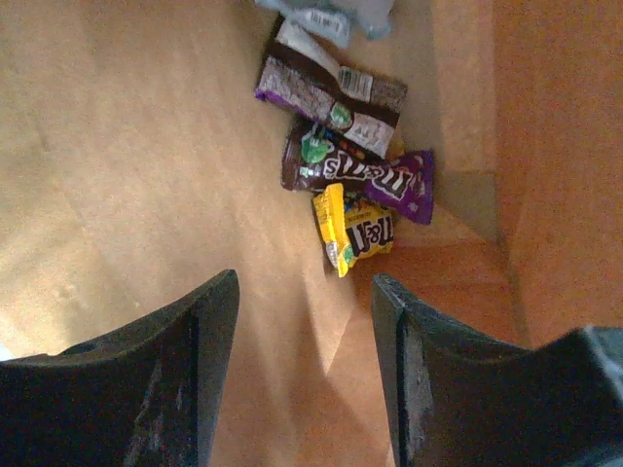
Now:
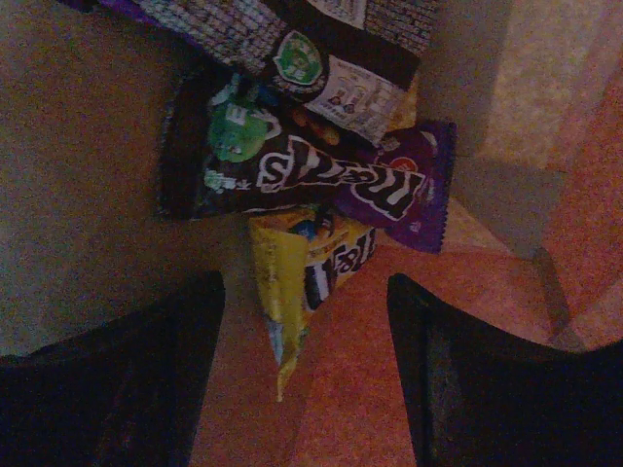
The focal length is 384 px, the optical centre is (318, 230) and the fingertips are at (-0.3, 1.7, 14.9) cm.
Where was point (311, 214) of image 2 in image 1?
[349, 199]
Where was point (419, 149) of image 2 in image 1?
[410, 163]
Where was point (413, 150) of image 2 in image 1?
[407, 163]
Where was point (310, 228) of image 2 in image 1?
[346, 204]
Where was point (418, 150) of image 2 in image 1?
[409, 163]
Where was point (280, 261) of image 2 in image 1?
[331, 204]
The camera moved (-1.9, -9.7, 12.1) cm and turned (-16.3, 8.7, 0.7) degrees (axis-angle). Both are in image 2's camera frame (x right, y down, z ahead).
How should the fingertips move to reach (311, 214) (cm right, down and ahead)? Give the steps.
Same point in image 1: (349, 199)
Lens distortion: small
With the camera's turn undone = (349, 199) rotated by (16.3, -8.7, -0.7) degrees = (289, 83)
Shift in y = 83 − 214 = -131 px
Pixels from centre = 83 − 230 = -147 px
Depth = (focal length × move down − pixels from centre × move ahead) ÷ shift = (384 × (-9.7) − (-147) × 12.1) ÷ (-131) = (-3724.8 − (-1778.7)) ÷ (-131) = -1946.1 ÷ (-131) = 14.9 cm
Right of the camera = (x − centre x) × depth ÷ focal length = (311 − 318) × 14.9 ÷ 384 = -0.3 cm
Down from the camera = (y − centre y) × depth ÷ focal length = (214 − 230) × 14.9 ÷ 384 = -0.6 cm
From the fingertips = (right, down, depth) − fingertips = (-0.3, -0.6, 14.9) − (-0.3, 1.7, 14.9) = (0.0, -2.3, 0.0) cm
Between the fingers? no
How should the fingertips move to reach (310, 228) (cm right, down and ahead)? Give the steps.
Same point in image 1: (346, 204)
Lens distortion: small
With the camera's turn undone = (346, 204) rotated by (16.3, -8.7, -0.7) degrees = (286, 89)
Shift in y = 89 − 228 = -139 px
Pixels from centre = 89 − 230 = -141 px
Depth = (focal length × move down − pixels from centre × move ahead) ÷ shift = (384 × (-9.7) − (-141) × 12.1) ÷ (-139) = (-3724.8 − (-1706.1)) ÷ (-139) = -2018.7 ÷ (-139) = 14.5 cm
Right of the camera = (x − centre x) × depth ÷ focal length = (310 − 318) × 14.5 ÷ 384 = -0.3 cm
Down from the camera = (y − centre y) × depth ÷ focal length = (228 − 230) × 14.5 ÷ 384 = -0.1 cm
From the fingertips = (right, down, depth) − fingertips = (-0.3, -0.1, 14.5) − (-0.3, 1.7, 14.9) = (0.0, -1.8, -0.4) cm
Between the fingers? maybe
